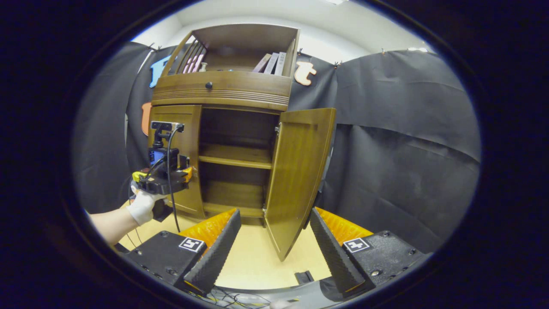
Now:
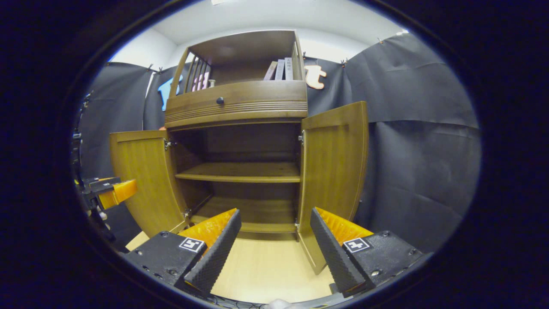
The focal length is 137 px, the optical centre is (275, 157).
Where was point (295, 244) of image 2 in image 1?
[261, 229]
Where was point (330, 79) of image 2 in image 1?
[318, 77]
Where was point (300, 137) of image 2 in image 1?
[276, 128]
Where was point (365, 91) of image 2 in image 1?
[350, 94]
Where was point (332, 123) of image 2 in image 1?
[305, 121]
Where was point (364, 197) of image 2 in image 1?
[330, 192]
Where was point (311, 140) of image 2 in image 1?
[285, 133]
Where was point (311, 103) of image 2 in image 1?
[294, 98]
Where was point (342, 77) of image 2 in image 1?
[330, 78]
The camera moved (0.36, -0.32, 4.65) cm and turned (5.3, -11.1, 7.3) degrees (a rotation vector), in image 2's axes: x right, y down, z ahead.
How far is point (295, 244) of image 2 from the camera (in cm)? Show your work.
Match in image 1: (261, 229)
Lens distortion: too large to triangulate
Depth ~ 63.1 cm
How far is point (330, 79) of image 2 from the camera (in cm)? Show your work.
Match in image 1: (318, 77)
Lens distortion: too large to triangulate
Depth ~ 109.3 cm
